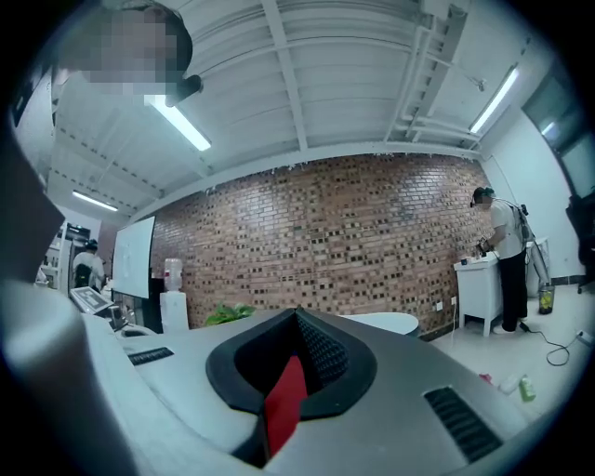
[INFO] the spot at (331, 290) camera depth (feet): 5
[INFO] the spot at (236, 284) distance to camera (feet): 6
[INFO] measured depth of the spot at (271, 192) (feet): 7
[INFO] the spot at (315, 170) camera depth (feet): 7
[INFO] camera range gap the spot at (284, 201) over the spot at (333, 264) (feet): 1
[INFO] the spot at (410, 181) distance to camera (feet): 6
